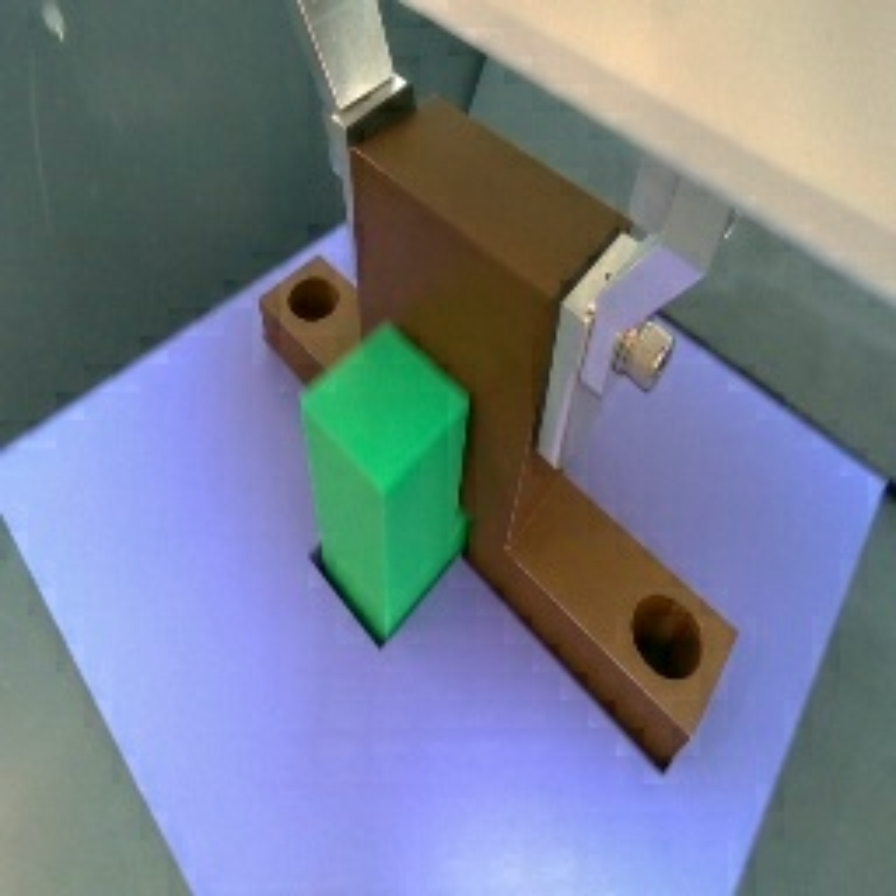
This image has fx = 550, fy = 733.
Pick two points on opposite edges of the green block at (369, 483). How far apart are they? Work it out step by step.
Actual size ~ 3.9 cm
Opposite edges: (313, 483), (456, 483)
Apparent size = 456 - 313 = 143 px
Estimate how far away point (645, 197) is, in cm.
9.8
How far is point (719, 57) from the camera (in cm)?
6.4
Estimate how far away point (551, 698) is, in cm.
15.6
